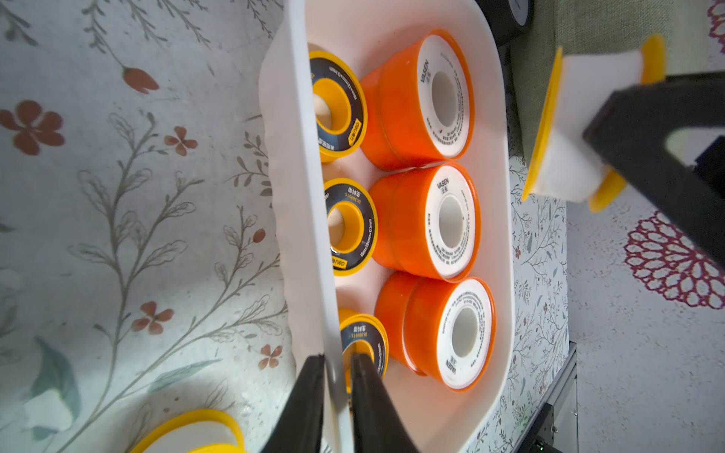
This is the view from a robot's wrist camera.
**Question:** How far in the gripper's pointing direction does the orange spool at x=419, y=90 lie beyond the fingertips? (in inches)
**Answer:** 3.4 in

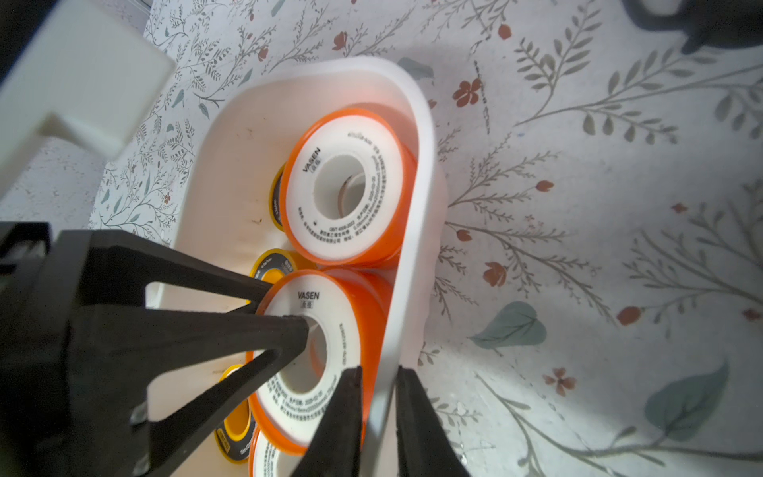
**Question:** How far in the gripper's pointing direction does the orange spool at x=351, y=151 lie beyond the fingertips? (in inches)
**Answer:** 2.8 in

